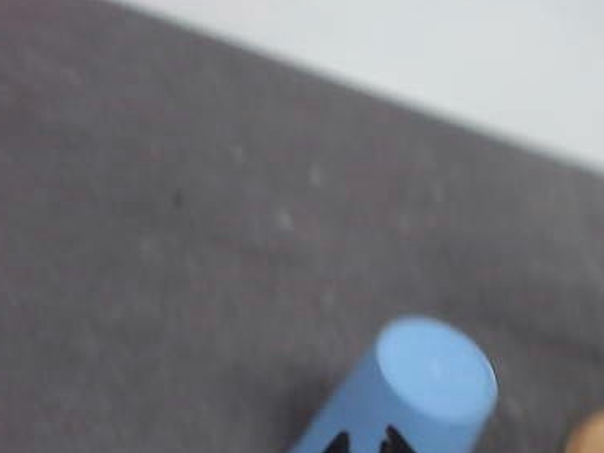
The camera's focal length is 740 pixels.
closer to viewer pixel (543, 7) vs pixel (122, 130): pixel (122, 130)
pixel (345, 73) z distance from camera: 0.761 m
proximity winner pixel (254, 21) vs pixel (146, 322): pixel (146, 322)
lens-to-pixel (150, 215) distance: 0.508 m
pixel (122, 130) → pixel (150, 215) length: 0.097 m
